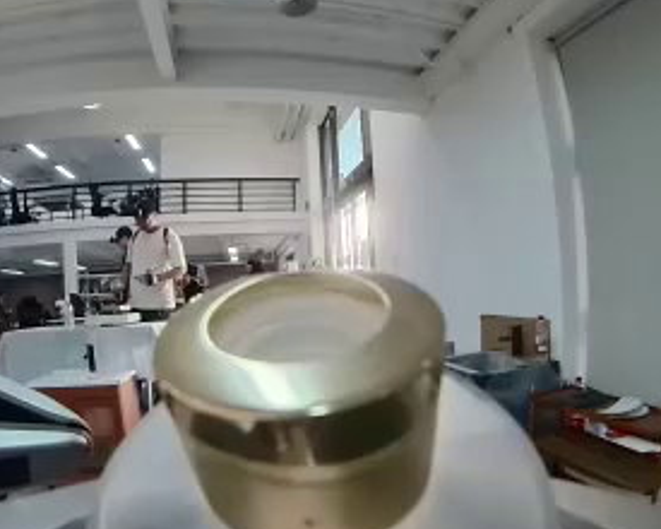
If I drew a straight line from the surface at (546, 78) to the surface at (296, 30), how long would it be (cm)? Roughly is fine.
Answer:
roughly 163 centimetres
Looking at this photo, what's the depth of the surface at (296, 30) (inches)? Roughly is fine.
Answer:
roughly 90 inches
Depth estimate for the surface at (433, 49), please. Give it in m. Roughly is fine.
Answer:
roughly 2.57 metres
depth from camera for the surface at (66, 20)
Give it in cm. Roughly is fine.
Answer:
roughly 177 centimetres
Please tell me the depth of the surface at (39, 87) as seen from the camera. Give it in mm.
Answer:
roughly 2123 millimetres
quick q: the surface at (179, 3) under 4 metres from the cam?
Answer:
yes
